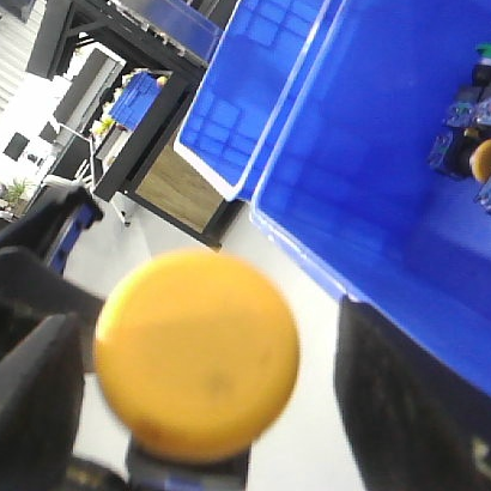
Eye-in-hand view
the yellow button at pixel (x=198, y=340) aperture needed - 4cm
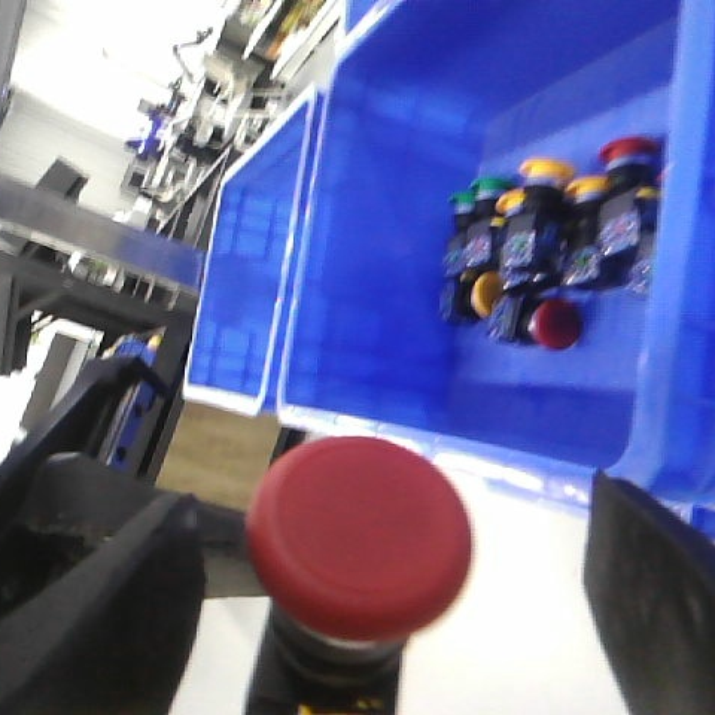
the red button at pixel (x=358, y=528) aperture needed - 4cm
